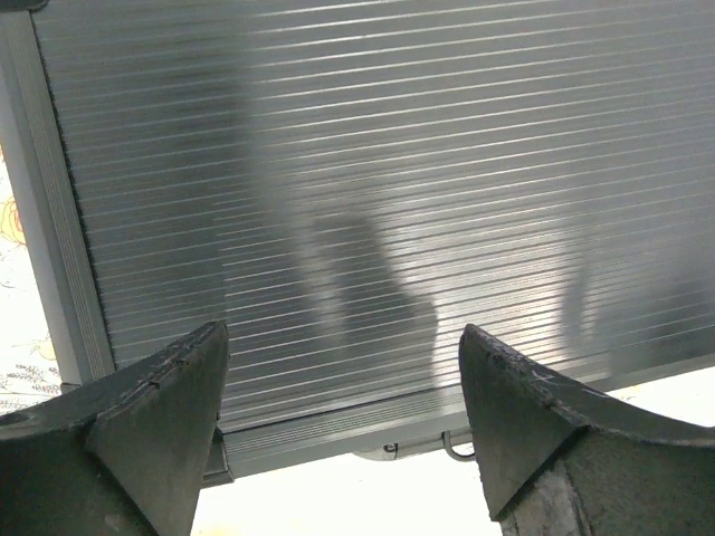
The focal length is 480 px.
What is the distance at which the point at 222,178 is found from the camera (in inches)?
5.93

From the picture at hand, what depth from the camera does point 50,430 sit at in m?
0.065

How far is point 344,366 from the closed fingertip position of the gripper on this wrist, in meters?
0.021

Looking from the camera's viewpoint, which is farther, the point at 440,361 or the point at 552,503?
the point at 440,361

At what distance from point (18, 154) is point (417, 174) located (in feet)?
0.404

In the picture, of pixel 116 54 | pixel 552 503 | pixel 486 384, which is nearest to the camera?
pixel 552 503

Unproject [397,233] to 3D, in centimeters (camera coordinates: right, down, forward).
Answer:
(1.3, -1.1, 16.3)

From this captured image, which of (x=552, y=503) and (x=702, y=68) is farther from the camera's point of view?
(x=702, y=68)

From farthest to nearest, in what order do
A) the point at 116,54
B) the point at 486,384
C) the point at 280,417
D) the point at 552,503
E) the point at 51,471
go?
the point at 280,417 → the point at 116,54 → the point at 486,384 → the point at 552,503 → the point at 51,471

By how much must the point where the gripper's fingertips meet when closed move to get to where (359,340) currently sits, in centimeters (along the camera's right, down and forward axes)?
(0.6, 0.4, 1.6)

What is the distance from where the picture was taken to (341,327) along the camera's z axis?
0.163 m

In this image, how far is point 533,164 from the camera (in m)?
0.168

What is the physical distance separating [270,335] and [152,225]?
0.169 ft

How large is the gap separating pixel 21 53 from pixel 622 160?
0.198 metres

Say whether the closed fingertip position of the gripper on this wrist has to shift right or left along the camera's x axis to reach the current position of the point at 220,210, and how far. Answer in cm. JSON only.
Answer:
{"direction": "left", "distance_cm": 3.8}

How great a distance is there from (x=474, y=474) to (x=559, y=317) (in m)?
0.157

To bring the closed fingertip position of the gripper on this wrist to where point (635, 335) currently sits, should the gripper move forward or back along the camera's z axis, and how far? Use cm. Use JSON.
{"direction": "forward", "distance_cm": 3.5}

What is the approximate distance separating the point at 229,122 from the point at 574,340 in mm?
144

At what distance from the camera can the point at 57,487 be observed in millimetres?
62

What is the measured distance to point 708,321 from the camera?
0.189 metres

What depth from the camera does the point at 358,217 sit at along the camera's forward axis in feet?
0.523

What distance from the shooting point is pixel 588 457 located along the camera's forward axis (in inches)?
2.71

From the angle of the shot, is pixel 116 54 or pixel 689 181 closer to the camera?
pixel 116 54

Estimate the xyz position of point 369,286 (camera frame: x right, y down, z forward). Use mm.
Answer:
(4, 6, 163)

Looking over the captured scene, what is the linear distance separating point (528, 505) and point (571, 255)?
107 mm

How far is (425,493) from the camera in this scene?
0.288 metres

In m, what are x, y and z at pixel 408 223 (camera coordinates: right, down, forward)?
(0.017, -0.015, 0.163)
